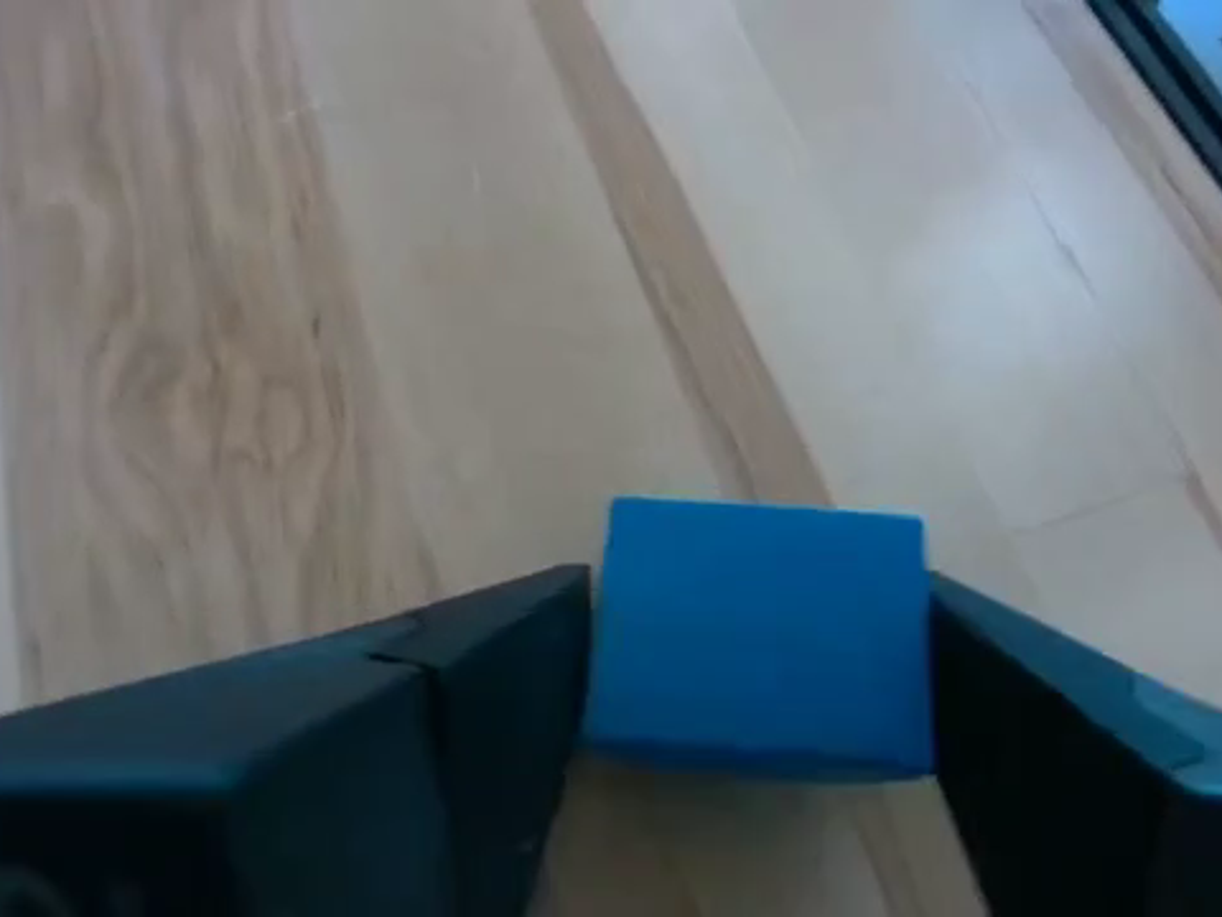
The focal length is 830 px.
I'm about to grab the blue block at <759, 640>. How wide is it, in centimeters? 3.7cm
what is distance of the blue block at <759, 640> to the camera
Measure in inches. 3.7in
